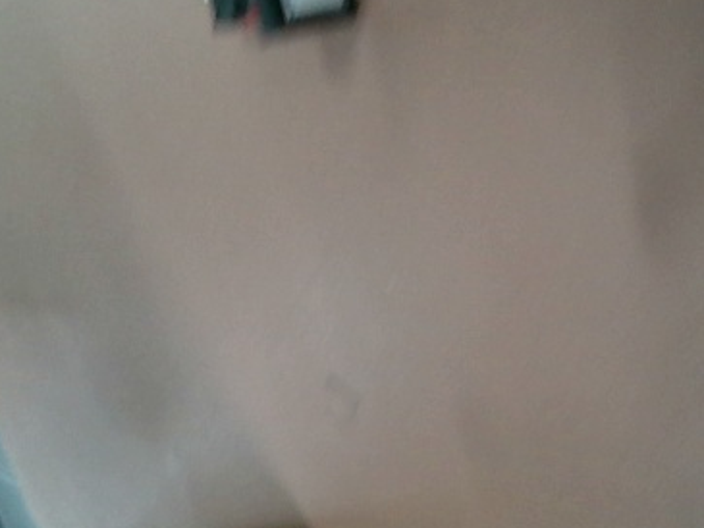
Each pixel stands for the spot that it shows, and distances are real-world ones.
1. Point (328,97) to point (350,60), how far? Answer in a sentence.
A string stretched from point (328,97) to point (350,60) would measure 1.8 cm.
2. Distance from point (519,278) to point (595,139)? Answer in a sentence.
The estimated distance from point (519,278) to point (595,139) is 5.4 cm.
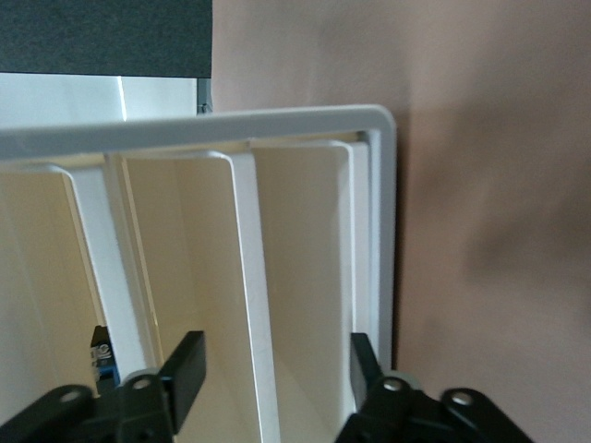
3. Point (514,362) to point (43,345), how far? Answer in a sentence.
A string stretched from point (514,362) to point (43,345) would measure 29.2 cm.
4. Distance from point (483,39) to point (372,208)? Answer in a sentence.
The estimated distance from point (483,39) to point (372,208) is 9.8 cm.
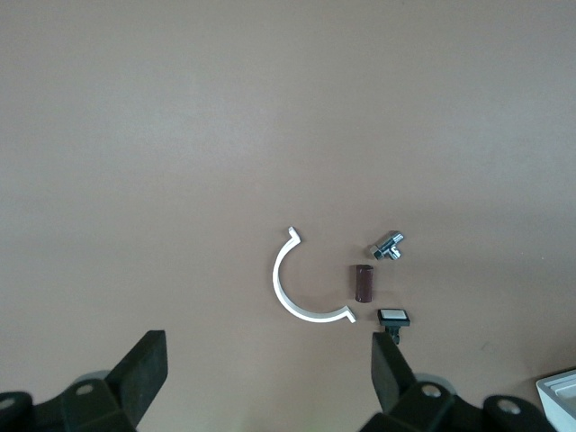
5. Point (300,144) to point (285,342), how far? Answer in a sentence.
A string stretched from point (300,144) to point (285,342) would measure 36.2 cm.
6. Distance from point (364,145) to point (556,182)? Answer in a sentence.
The estimated distance from point (364,145) to point (556,182) is 32.8 cm.
